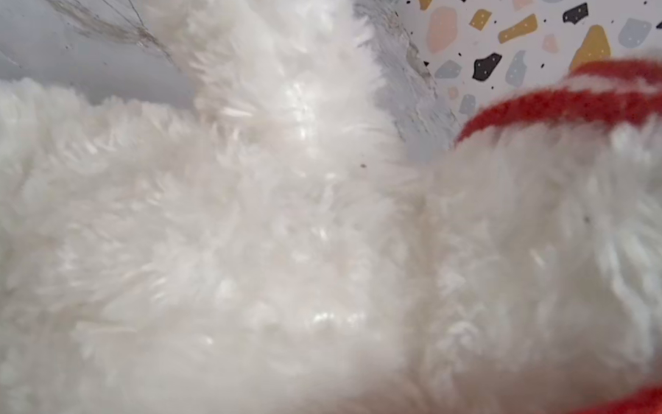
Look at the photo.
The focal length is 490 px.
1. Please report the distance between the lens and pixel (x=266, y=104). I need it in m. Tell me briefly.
The camera is separated from pixel (x=266, y=104) by 0.141 metres.
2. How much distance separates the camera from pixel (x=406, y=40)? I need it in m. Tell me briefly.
The distance from the camera to pixel (x=406, y=40) is 0.747 metres.
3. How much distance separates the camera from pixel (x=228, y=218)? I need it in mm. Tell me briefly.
The distance between the lens and pixel (x=228, y=218) is 129 millimetres.
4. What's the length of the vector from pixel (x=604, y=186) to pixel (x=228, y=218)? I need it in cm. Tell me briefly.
The 3D distance between pixel (x=604, y=186) and pixel (x=228, y=218) comes to 8.2 centimetres.
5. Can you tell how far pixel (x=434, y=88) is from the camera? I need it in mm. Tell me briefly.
Seen from the camera, pixel (x=434, y=88) lies at a depth of 719 millimetres.
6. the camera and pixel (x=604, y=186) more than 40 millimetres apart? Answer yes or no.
yes
